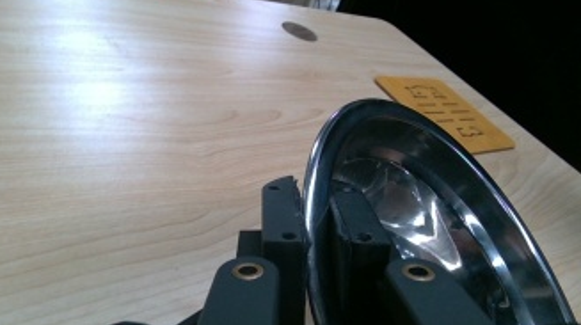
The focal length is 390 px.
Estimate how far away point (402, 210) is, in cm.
18.4
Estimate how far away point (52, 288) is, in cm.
16.8
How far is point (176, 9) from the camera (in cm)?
40.9
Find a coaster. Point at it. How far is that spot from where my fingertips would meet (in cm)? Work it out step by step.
Where the fingertips would meet: at (308, 215), depth ≈ 11.4 cm
Coaster: at (423, 95), depth ≈ 46.9 cm
Ahead = object depth − fingertip depth = 46.9 − 11.4 = 35.5 cm
Right of the fingertips ≈ 17.1 cm
Down from the fingertips ≈ -12.4 cm
Total distance = √(ahead² + right² + down²) = √(35.5² + 17.1² + (-12.4)²) = 41.3 cm
